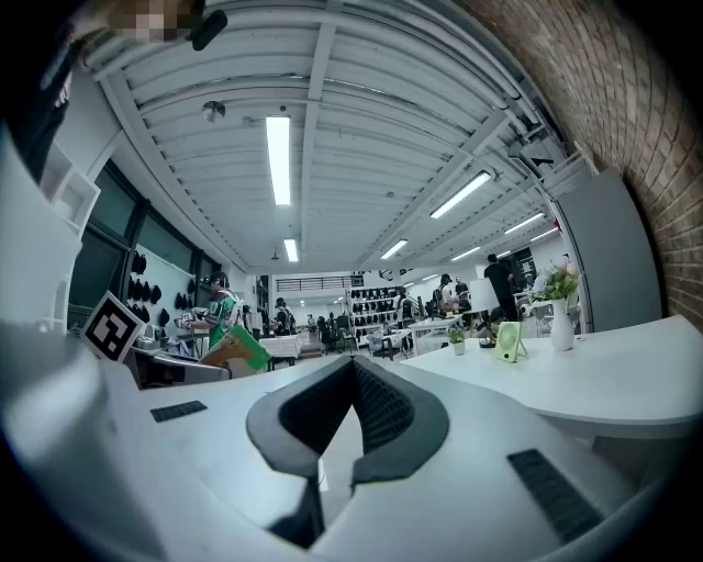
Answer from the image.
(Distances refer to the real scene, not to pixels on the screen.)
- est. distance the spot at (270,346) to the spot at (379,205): 328 cm
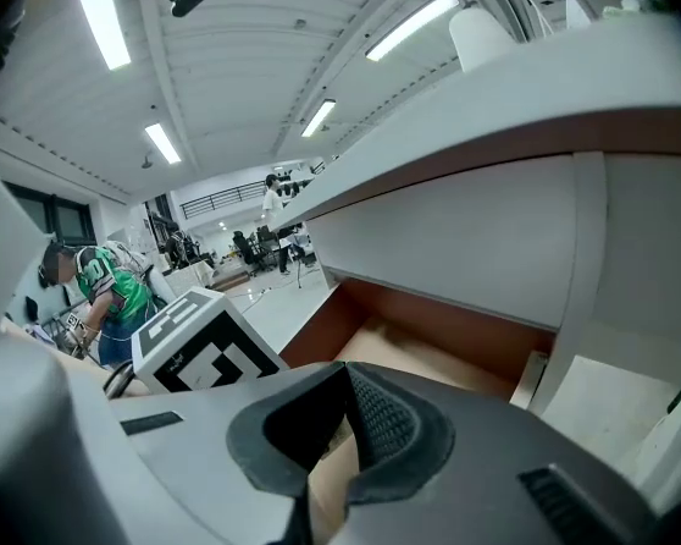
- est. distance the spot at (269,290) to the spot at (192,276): 109 cm
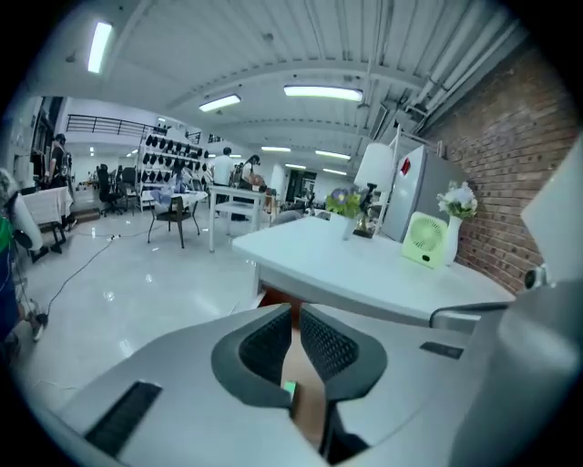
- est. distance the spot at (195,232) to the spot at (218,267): 114 cm
